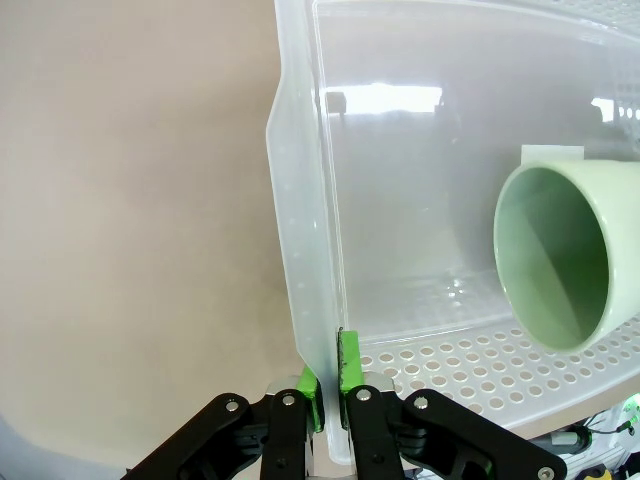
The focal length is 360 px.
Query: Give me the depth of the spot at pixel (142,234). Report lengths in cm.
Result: 19.7 cm
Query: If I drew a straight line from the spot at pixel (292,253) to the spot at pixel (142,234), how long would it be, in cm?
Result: 13.1 cm
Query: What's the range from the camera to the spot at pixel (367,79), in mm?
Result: 173 mm
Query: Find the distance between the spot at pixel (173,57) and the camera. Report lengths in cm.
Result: 16.4 cm
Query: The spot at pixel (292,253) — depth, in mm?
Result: 109 mm
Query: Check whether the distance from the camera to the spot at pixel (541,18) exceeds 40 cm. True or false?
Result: false
